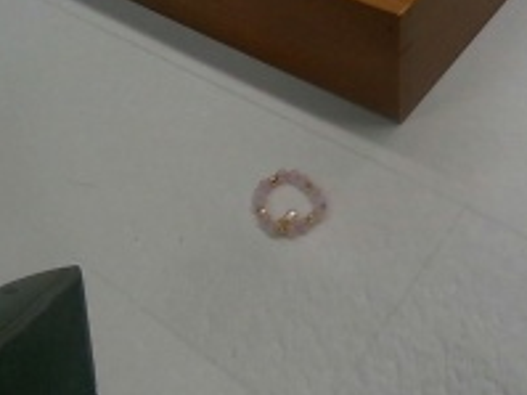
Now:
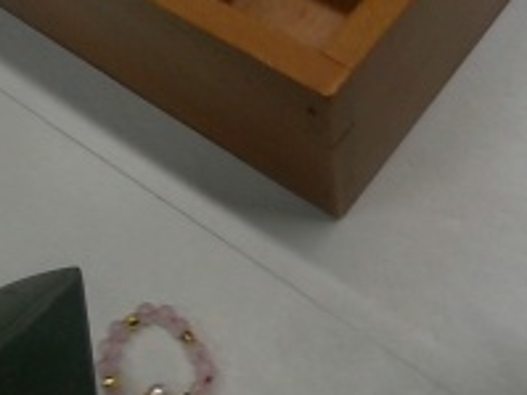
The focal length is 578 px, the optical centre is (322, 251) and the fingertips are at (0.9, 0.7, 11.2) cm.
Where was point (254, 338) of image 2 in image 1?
[350, 186]
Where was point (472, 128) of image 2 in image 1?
[483, 72]
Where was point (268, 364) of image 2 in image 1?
[359, 199]
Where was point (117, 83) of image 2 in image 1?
[253, 58]
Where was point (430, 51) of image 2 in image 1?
[453, 13]
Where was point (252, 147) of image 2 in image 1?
[346, 77]
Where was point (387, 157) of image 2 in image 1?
[429, 88]
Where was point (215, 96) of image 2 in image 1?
[327, 41]
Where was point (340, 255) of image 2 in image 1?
[402, 143]
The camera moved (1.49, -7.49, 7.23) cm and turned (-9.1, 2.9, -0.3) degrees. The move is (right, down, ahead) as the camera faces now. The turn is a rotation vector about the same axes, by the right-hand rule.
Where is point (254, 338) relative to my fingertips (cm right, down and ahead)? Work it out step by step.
In image 1: (350, 186)
Lens distortion: small
Without the rotation = (350, 186) rotated by (9.1, -2.9, 0.3) degrees = (322, 91)
Parallax in y = 91 - 338 = -247 px
Pixels from centre = 91 - 251 = -160 px
Depth = (focal length * move down - pixels from centre * move ahead) / parallax = (578 * (-7.49) - (-160) * 7.23) / (-247) = (-4329.22 - (-1156.8)) / (-247) = -3172.42 / (-247) = 12.8 cm
Right of the camera = (x - centre x) * depth / focal length = (254 - 322) * 12.8 / 578 = -1.5 cm
Down from the camera = (y - centre y) * depth / focal length = (338 - 251) * 12.8 / 578 = 1.9 cm
Offset = (right, down, depth) - fingertips = (-1.5, 1.9, 12.8) - (0.9, 0.7, 11.2) = (-2.4, 1.2, 1.6) cm
If I closed now, would that point be between the fingertips? maybe
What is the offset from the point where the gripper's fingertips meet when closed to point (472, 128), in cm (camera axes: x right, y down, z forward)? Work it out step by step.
In image 1: (483, 72)
Lens distortion: small
Without the rotation = (483, 72) rotated by (9.1, -2.9, 0.3) degrees = (462, -31)
Parallax in y = -31 - 128 = -159 px
Pixels from centre = -31 - 251 = -282 px
Depth = (focal length * move down - pixels from centre * move ahead) / parallax = (578 * (-7.49) - (-282) * 7.23) / (-159) = (-4329.22 - (-2038.86)) / (-159) = -2290.36 / (-159) = 14.4 cm
Right of the camera = (x - centre x) * depth / focal length = (472 - 322) * 14.4 / 578 = 3.7 cm
Down from the camera = (y - centre y) * depth / focal length = (128 - 251) * 14.4 / 578 = -3.1 cm
Offset = (right, down, depth) - fingertips = (3.7, -3.1, 14.4) - (0.9, 0.7, 11.2) = (2.8, -3.8, 3.2) cm
If I closed now, would that point be between the fingertips? no
